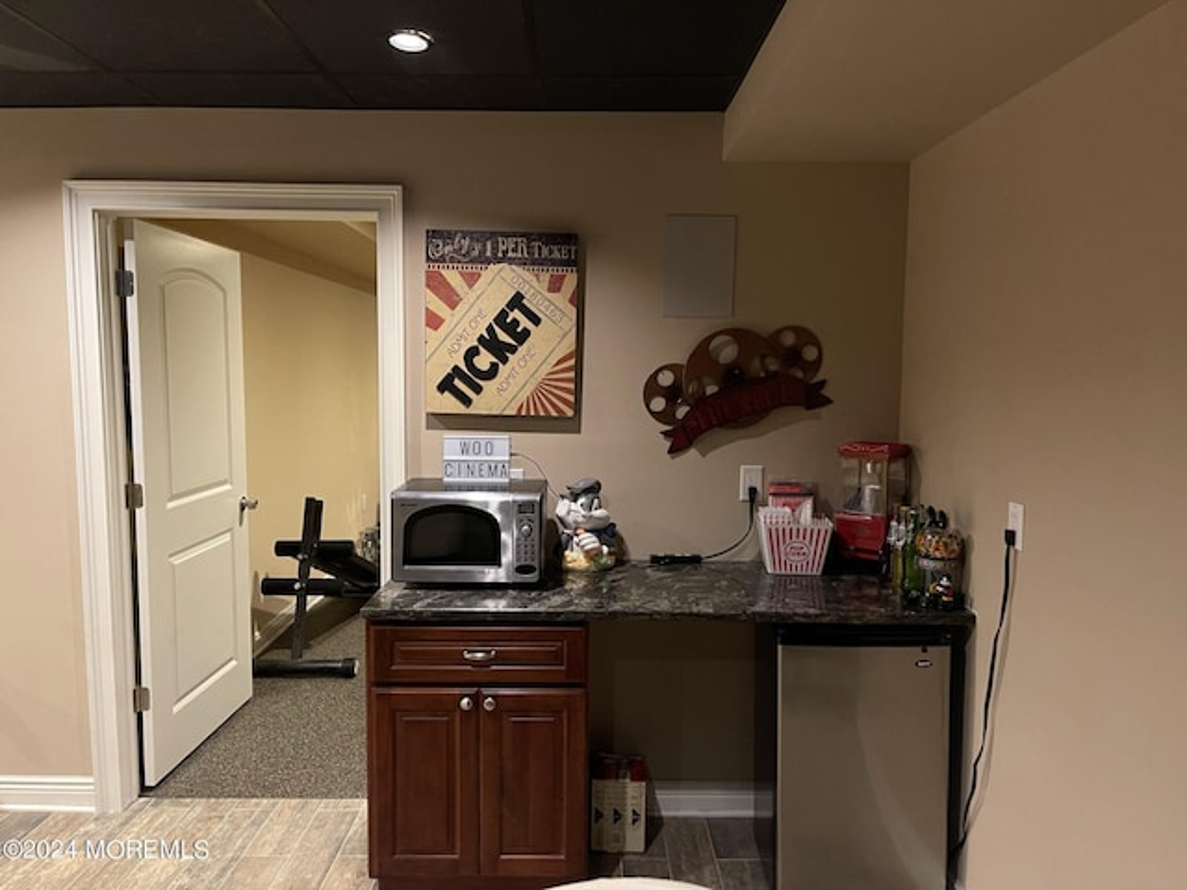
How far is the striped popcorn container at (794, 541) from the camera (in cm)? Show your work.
Edges: (756, 526), (834, 526)
Real span: about 25.0 cm
Span in the image = 834 - 756 = 78 px
Focal length: about 800 px
Depth = focal length * real span / span in the image = 800 * 25.0 / 78 = 256.4 cm
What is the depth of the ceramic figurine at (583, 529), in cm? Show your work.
Edges: (582, 480), (596, 569)
Real span: about 29.4 cm
Span in the image = sqrt((596 - 582)^2 + (569 - 480)^2) = 90 px
Depth = focal length * real span / span in the image = 800 * 29.4 / 90 = 261.3 cm
